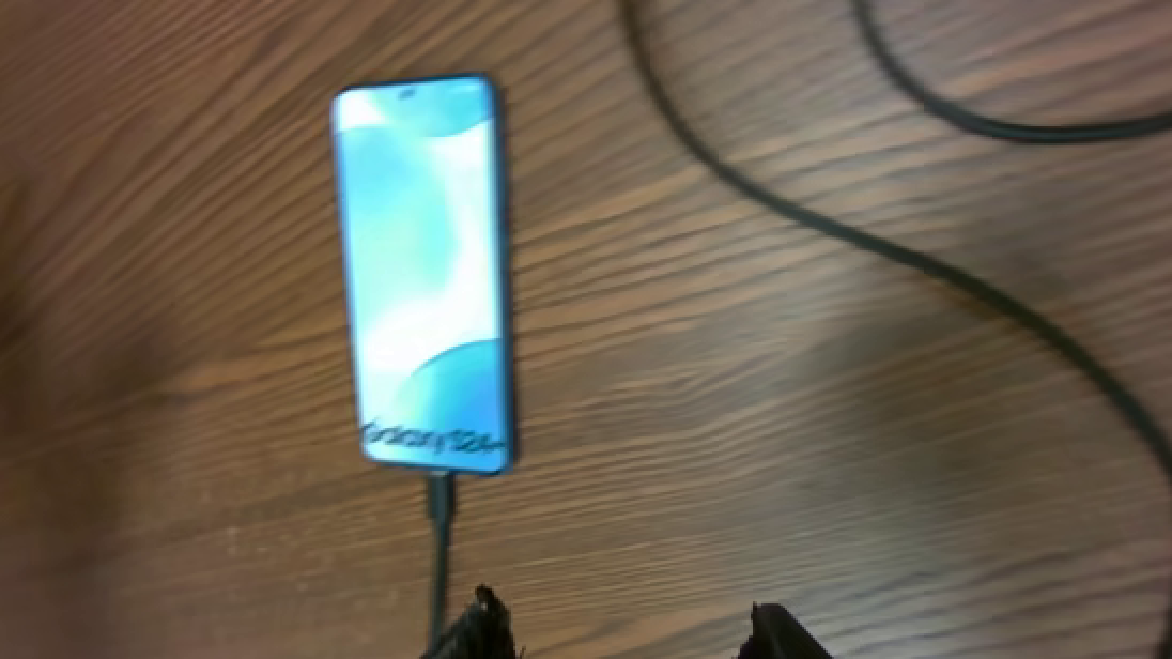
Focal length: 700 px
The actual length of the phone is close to fifteen centimetres.
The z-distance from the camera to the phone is twenty-seven centimetres.
